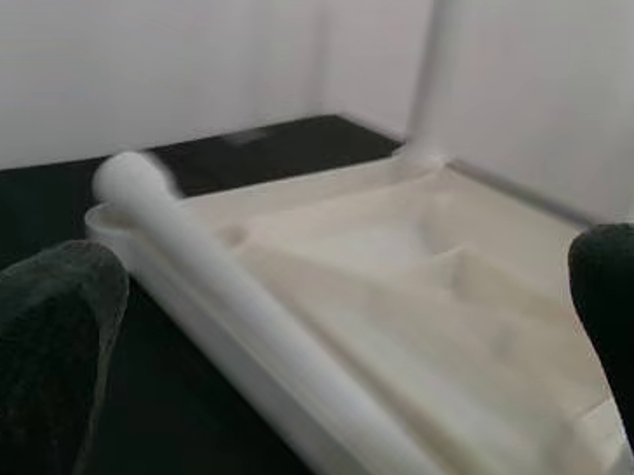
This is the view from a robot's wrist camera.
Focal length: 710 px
sensor-to-spot at column 399, row 260 distance: 52.4 centimeters
line length the spot at column 399, row 260 to the spot at column 296, row 51: 33.8 centimeters
the spot at column 232, row 371 observed depth: 37.9 centimeters
distance camera to the spot at column 465, row 199: 65.2 centimeters
